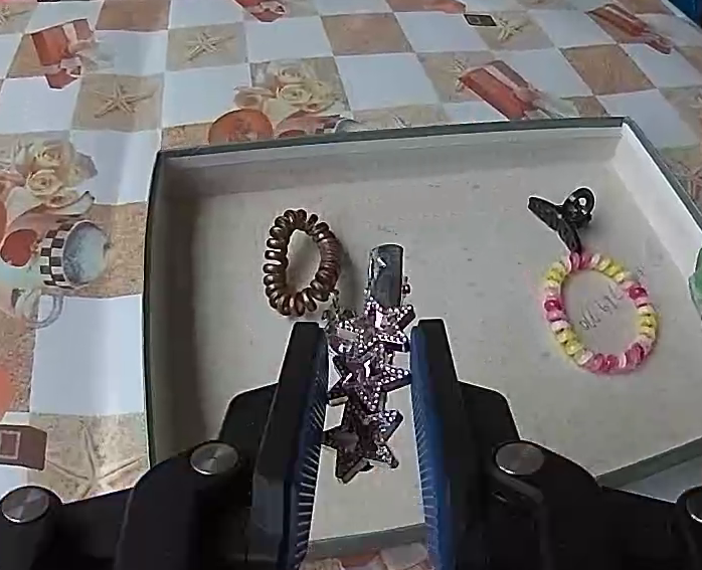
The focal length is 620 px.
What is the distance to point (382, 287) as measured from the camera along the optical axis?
0.461 ft

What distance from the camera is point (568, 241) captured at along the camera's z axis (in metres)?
0.326

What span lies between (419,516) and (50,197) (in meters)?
0.262

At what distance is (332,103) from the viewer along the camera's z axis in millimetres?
406

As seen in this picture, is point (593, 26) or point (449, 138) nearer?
point (449, 138)

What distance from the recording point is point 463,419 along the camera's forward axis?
0.088m

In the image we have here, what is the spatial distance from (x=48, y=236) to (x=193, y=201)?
0.279ft

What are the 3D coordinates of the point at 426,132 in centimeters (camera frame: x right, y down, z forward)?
(4.3, -8.6, 34.3)

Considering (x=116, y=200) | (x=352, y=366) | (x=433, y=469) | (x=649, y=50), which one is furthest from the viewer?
(x=649, y=50)

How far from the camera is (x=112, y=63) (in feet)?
1.375

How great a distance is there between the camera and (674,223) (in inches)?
13.02

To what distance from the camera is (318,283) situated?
0.960ft

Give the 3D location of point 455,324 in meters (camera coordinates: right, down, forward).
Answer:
(0.050, 0.020, 0.298)

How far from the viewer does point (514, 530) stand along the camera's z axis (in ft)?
0.238

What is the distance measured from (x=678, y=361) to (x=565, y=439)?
3.23 inches

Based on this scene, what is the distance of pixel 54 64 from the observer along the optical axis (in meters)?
0.408

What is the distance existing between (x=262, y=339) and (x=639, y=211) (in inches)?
9.45

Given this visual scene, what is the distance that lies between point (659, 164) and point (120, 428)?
328mm

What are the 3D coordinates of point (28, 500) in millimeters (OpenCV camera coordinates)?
(-41, 29, 69)

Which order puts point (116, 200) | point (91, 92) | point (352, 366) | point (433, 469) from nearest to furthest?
point (433, 469) < point (352, 366) < point (116, 200) < point (91, 92)

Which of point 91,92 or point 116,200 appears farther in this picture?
point 91,92

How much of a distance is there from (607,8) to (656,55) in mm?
97
